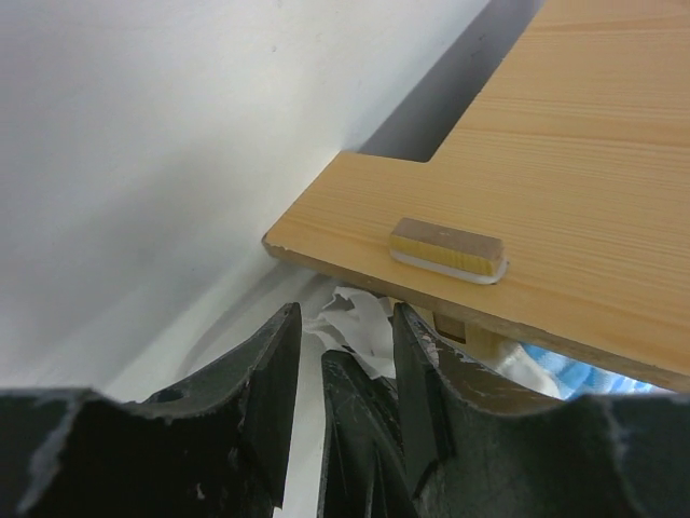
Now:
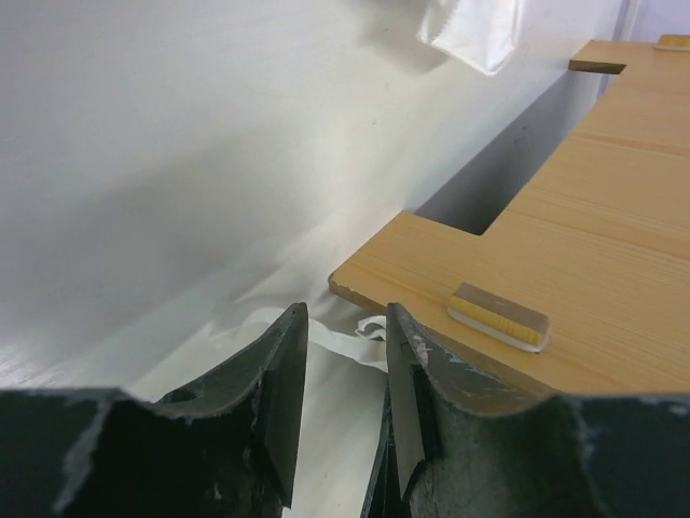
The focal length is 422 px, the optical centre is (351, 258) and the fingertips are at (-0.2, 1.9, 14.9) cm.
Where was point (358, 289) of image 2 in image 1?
[294, 247]
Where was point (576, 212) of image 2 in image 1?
[533, 115]
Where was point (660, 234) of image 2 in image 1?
[632, 122]
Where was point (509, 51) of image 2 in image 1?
out of view
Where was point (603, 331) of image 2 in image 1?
[569, 245]
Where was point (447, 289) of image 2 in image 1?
[388, 229]
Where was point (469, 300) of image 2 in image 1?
[409, 236]
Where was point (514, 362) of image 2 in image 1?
[469, 299]
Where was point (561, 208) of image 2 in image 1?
[516, 114]
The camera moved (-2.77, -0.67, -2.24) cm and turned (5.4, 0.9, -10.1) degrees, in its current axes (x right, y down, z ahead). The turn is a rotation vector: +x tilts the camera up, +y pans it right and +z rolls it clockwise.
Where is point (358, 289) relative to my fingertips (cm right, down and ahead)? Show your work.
In image 1: (294, 247)
Lens distortion: small
Without the rotation = (294, 247) rotated by (-5.4, -0.9, 10.1) degrees = (287, 276)
Parallax in x = 287 - 358 = -71 px
Pixels from centre = 287 - 351 = -64 px
Depth = (focal length * move right - pixels from centre * move ahead) / parallax = (422 * (-2.77) - (-64) * (-2.24)) / (-71) = (-1168.94 - 143.36) / (-71) = -1312.3 / (-71) = 18.5 cm
Right of the camera = (x - centre x) * depth / focal length = (358 - 351) * 18.5 / 422 = 0.3 cm
Down from the camera = (y - centre y) * depth / focal length = (289 - 258) * 18.5 / 422 = 1.4 cm
From the fingertips = (right, down, depth) - fingertips = (0.3, 1.4, 18.5) - (-0.2, 1.9, 14.9) = (0.5, -0.5, 3.6) cm
Between the fingers? no
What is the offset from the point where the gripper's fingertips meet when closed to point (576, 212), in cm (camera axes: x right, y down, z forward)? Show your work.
In image 1: (533, 115)
Lens distortion: small
Without the rotation = (533, 115) rotated by (-5.4, -0.9, 10.1) degrees = (539, 191)
Parallax in x = 539 - 576 = -37 px
Pixels from centre = 539 - 351 = 188 px
Depth = (focal length * move right - pixels from centre * move ahead) / parallax = (422 * (-2.77) - 188 * (-2.24)) / (-37) = (-1168.94 - (-421.12)) / (-37) = -747.82 / (-37) = 20.2 cm
Right of the camera = (x - centre x) * depth / focal length = (576 - 351) * 20.2 / 422 = 10.8 cm
Down from the camera = (y - centre y) * depth / focal length = (212 - 258) * 20.2 / 422 = -2.2 cm
From the fingertips = (right, down, depth) - fingertips = (10.8, -2.2, 20.2) - (-0.2, 1.9, 14.9) = (11.0, -4.1, 5.3) cm
Between the fingers? no
